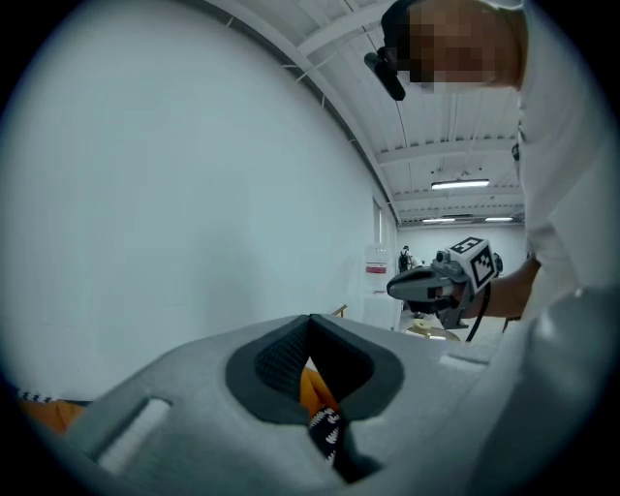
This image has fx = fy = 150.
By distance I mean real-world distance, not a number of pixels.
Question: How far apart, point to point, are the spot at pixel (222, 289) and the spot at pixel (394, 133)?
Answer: 2558 mm

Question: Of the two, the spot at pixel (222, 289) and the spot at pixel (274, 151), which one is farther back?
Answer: the spot at pixel (274, 151)

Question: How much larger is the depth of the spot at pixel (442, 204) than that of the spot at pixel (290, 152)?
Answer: 2812 mm

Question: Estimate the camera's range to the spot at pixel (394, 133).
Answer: 1566 mm

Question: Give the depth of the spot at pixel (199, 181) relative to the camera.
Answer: 455 mm

